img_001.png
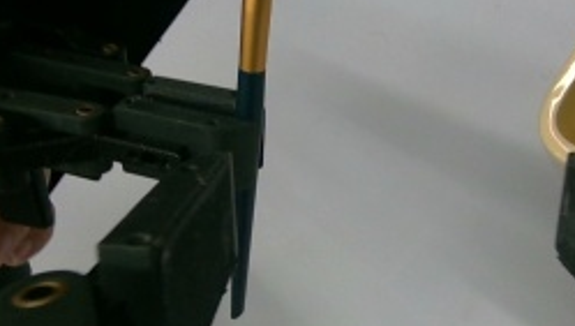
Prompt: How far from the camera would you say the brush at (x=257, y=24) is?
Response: About 12.9 centimeters.

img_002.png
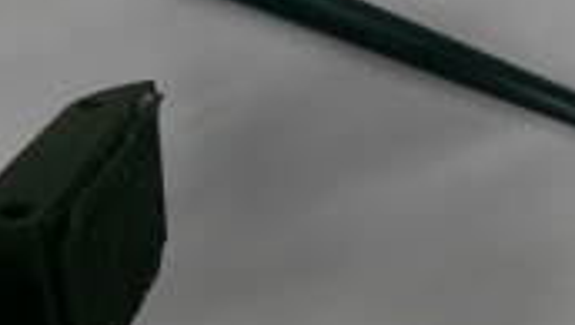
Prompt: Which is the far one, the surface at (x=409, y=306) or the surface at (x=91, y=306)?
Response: The surface at (x=409, y=306).

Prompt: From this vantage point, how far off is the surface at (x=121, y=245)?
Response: About 8.7 centimeters.

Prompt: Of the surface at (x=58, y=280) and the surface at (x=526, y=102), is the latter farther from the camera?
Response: Yes.

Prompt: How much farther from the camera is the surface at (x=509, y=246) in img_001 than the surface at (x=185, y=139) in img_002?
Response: 11.2 centimeters.

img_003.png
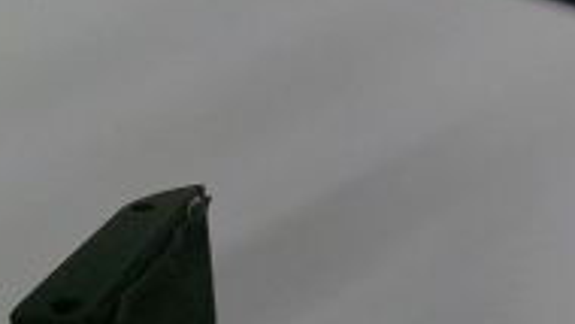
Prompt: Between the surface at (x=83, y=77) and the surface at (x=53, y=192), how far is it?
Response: About 3.4 centimeters.

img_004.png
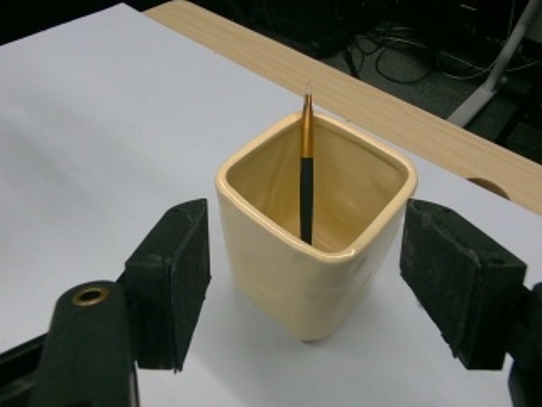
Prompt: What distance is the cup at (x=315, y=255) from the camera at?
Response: About 15.3 centimeters.

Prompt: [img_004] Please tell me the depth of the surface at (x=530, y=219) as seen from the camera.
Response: About 30.0 centimeters.

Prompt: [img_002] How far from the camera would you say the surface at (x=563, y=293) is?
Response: About 13.8 centimeters.

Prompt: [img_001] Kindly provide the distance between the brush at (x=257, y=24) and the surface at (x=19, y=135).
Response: About 7.0 centimeters.

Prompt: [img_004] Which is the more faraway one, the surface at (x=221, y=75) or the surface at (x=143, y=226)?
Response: The surface at (x=221, y=75).

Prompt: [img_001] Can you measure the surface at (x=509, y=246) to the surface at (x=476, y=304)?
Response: About 3.3 centimeters.

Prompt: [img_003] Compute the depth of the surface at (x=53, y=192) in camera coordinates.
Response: About 19.6 centimeters.

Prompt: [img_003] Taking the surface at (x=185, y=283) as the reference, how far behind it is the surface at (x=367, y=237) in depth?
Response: About 9.6 centimeters.

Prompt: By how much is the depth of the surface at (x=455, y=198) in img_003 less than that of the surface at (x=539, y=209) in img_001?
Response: 4.9 centimeters.

